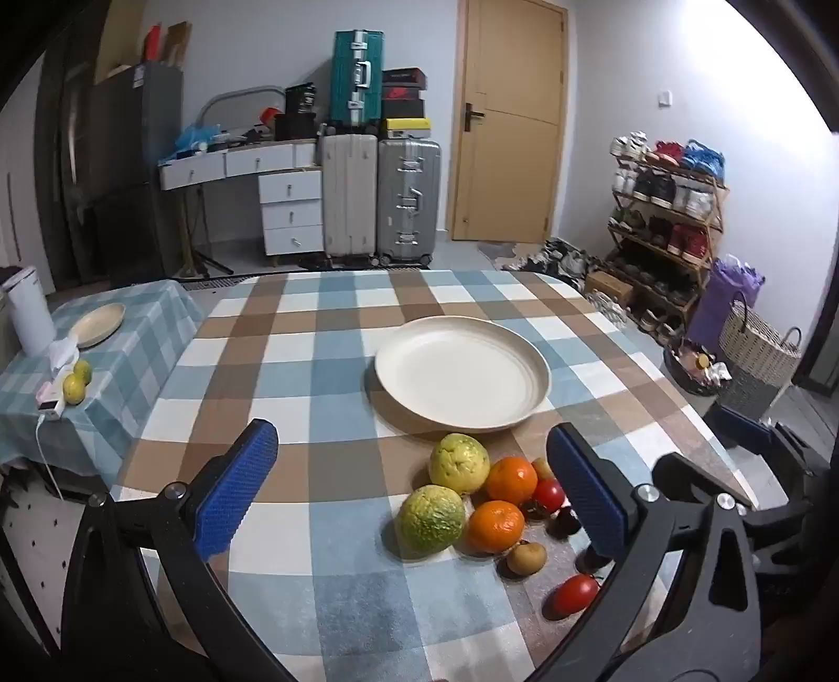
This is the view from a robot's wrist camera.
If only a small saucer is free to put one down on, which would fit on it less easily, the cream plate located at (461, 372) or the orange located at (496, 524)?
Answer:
the cream plate
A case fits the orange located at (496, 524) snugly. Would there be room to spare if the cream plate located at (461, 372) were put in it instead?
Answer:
no
